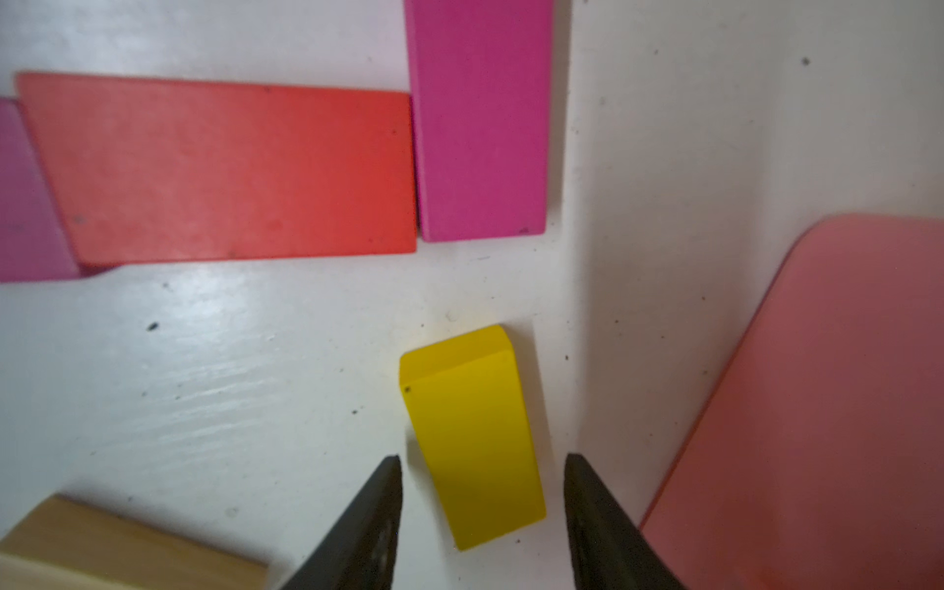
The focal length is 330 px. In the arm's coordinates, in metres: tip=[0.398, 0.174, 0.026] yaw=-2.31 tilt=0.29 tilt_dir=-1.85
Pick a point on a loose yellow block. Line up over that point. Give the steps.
Loose yellow block: at (475, 434)
Going straight down, the gripper lands at: (479, 479)
Error right in the picture ≈ -0.001 m
Error up in the picture ≈ 0.016 m
Picture right, in the arm's axes = (cos(yaw), sin(yaw)) = (cos(-2.31), sin(-2.31)) = (-0.674, -0.739)
Picture up, in the arm's axes = (-sin(yaw), cos(yaw)) = (0.739, -0.674)
Move = error right * picture right + error up * picture up = -0.001 * (-0.674, -0.739) + 0.016 * (0.739, -0.674) = (0.012, -0.010) m
New position = tip + move = (0.398, 0.174) + (0.012, -0.010) = (0.410, 0.164) m
Length of the move = sqrt(0.012^2 + (-0.010)^2) = 0.016 m
Lined up to begin with (within 0.02 m)? 0.016 < 0.02, so yes
